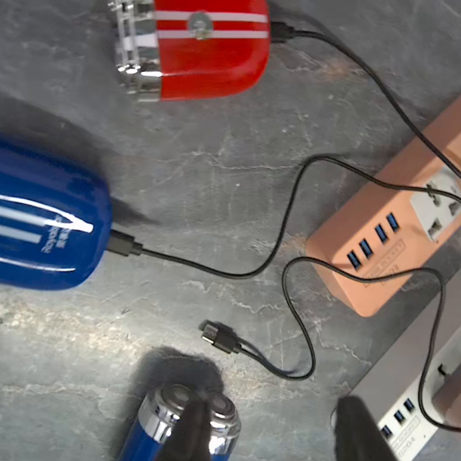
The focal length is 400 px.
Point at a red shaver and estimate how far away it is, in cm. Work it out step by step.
Location: (187, 6)
Endpoints: (117, 29), (268, 22)
Apparent size = √((268 - 117)² + (29 - 22)²) = 151 px
Actual size ≈ 6.6 cm
Depth = focal length · actual size / apparent size = 400 · 6.6 / 151 = 17.5 cm
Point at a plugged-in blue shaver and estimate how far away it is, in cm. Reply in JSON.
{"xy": [12, 217], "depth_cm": 15.5}
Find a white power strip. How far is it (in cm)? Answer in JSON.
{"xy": [389, 385], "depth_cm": 26.9}
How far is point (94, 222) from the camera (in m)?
0.171
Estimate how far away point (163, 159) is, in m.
0.207
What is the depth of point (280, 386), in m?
0.259
